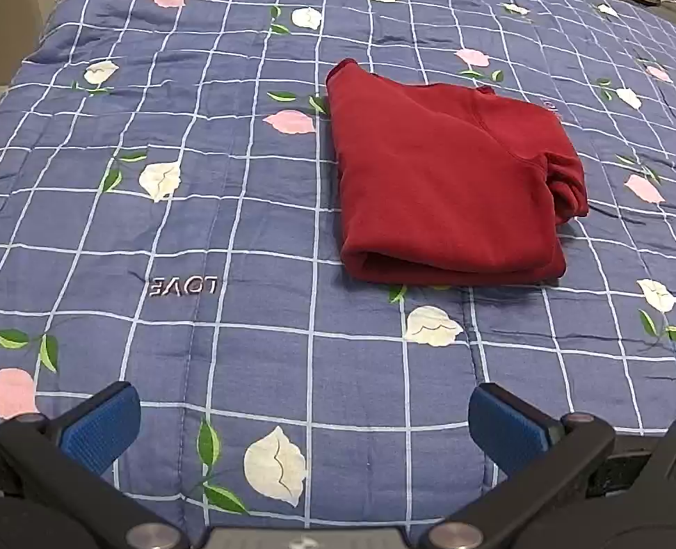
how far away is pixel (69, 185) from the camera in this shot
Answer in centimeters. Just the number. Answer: 45.5
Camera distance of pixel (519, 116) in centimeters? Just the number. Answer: 51.3
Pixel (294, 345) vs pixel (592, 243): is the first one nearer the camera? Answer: Yes.
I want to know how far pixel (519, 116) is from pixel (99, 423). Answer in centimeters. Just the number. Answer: 51.8
